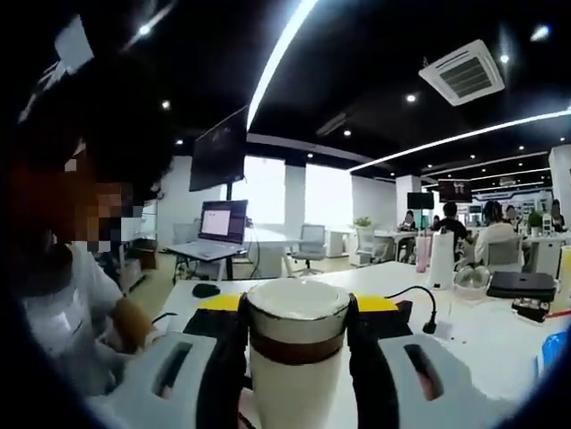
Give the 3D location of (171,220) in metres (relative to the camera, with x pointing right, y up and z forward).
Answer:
(-2.645, -0.160, 3.808)

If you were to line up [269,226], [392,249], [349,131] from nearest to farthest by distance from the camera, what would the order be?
[392,249], [349,131], [269,226]

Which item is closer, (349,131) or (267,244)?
(267,244)

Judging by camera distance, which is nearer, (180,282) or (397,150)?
(180,282)

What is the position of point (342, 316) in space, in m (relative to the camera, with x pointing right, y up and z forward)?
(0.029, -0.053, 0.086)

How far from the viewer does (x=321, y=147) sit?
4107 millimetres

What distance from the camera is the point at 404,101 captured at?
2154 millimetres

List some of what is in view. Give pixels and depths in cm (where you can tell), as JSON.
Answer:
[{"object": "mouse", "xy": [206, 290], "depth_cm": 55.4}, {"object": "cream lid", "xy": [297, 309], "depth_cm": 8.5}, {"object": "laptop", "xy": [214, 235], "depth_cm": 94.8}, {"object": "cable", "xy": [430, 326]}]

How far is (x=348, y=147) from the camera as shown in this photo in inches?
164.79

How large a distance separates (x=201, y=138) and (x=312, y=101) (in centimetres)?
238.5

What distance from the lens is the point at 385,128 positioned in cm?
309.7

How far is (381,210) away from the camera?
5.180m

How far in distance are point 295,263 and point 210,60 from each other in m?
3.481

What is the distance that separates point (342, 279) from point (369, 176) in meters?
5.273

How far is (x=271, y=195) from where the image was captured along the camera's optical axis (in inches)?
182.40

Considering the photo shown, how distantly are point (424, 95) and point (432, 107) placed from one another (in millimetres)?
351

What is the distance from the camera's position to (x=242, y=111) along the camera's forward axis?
2.548 feet

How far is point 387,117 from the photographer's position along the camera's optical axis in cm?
273.7
